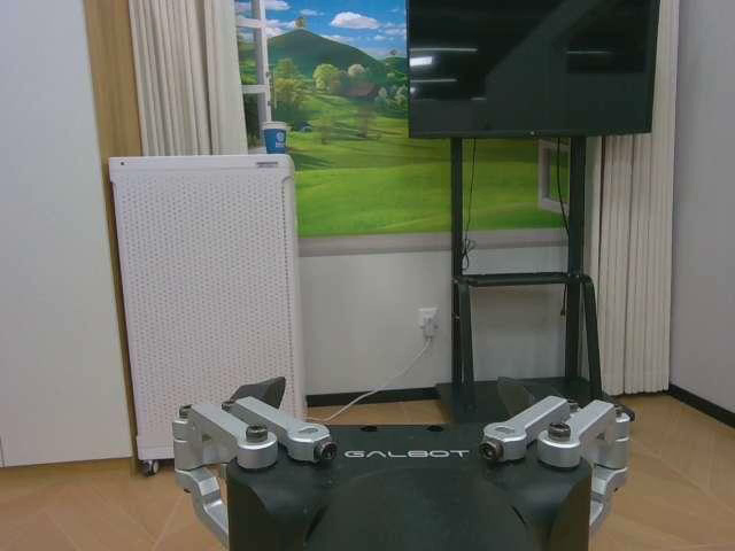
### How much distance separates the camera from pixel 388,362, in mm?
Roughly 2057 millimeters.

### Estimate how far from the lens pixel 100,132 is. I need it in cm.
Roughly 137 centimeters.

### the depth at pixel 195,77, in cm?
Roughly 168 centimeters.

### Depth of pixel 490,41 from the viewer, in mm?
Roughly 1657 millimeters.

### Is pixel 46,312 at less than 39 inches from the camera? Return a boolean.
False

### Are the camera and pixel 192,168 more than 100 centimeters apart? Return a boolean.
True

